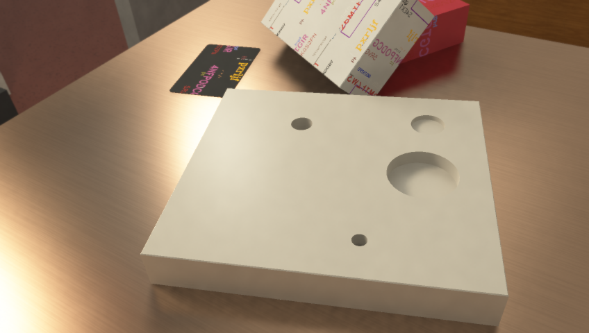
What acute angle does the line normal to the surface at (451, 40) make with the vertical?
90 deg

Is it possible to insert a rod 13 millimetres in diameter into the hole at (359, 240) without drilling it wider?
no

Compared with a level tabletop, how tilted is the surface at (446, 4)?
0 deg

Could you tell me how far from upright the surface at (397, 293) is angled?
0 deg

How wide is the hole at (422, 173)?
42 millimetres

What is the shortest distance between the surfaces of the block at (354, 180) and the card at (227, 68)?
26 millimetres

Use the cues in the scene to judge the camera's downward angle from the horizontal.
40 deg

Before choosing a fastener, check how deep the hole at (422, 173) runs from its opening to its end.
9 millimetres

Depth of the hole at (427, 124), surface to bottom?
4 millimetres

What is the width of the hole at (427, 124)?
22 millimetres

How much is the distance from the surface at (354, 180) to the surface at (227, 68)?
206 millimetres

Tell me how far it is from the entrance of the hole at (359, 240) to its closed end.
8 millimetres

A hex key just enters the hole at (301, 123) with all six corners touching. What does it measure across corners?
14 millimetres

